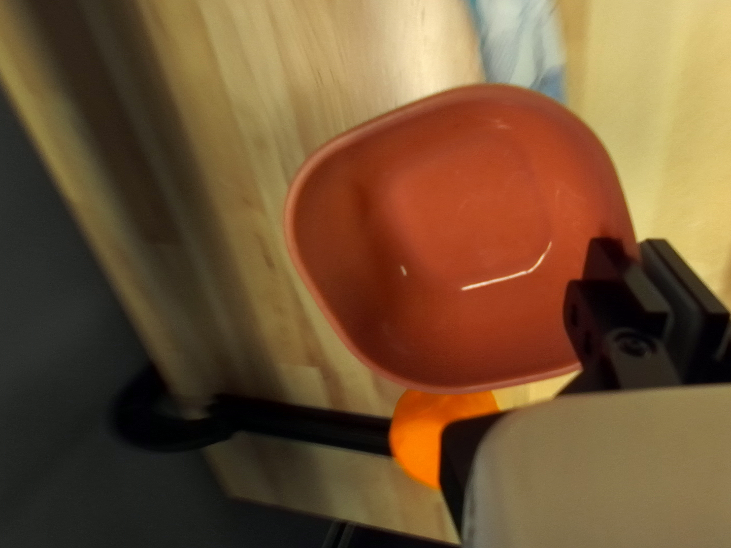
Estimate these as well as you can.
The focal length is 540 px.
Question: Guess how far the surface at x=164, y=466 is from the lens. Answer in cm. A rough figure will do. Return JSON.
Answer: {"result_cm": 52}

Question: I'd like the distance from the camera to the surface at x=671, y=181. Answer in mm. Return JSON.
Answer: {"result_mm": 232}

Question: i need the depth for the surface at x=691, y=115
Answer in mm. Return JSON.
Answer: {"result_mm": 214}

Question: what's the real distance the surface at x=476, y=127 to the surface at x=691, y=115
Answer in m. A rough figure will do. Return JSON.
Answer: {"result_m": 0.12}

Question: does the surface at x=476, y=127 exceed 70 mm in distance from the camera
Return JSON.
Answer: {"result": true}

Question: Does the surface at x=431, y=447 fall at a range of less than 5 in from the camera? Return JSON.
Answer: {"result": false}

